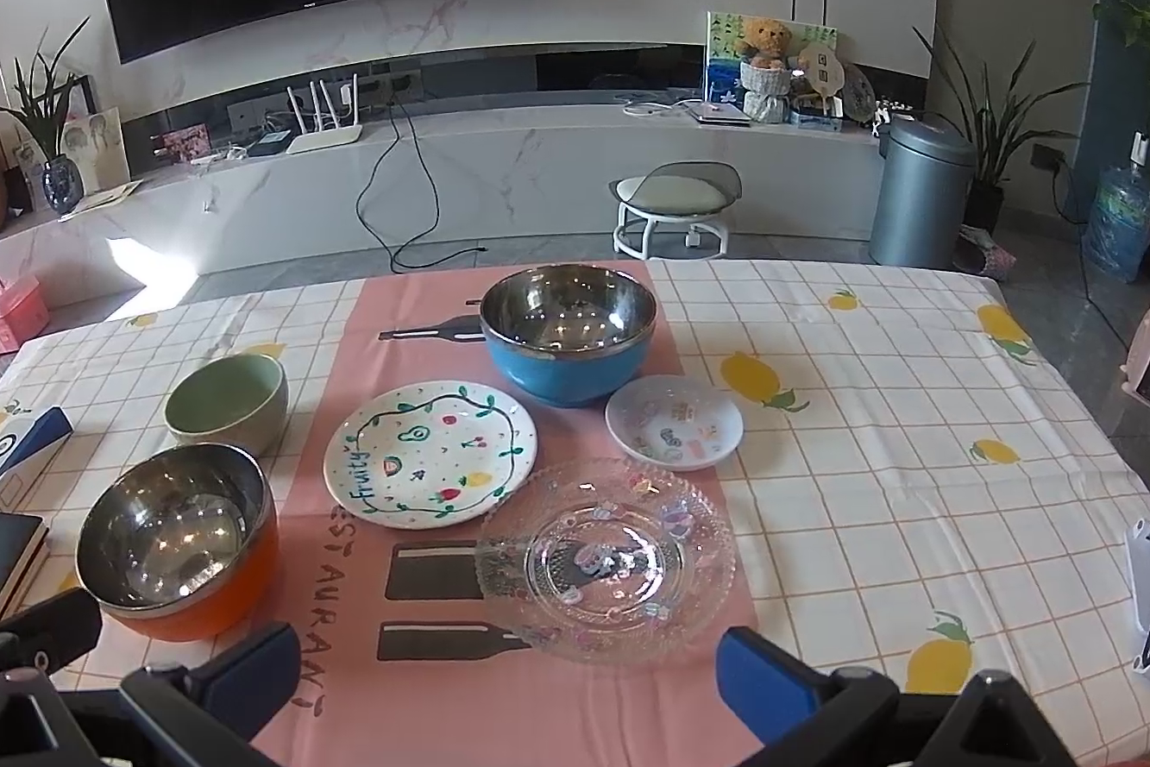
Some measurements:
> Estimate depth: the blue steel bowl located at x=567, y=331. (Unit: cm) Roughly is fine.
I'd estimate 48cm.
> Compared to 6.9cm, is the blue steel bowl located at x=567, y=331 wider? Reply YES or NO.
YES
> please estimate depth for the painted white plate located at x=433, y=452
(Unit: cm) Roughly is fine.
Somewhere near 44cm.
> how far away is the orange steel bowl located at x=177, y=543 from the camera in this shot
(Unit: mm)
It's 356mm away.
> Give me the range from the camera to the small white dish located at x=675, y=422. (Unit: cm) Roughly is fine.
It's 45cm away.
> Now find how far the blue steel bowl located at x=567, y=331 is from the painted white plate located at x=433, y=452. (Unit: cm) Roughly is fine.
14cm
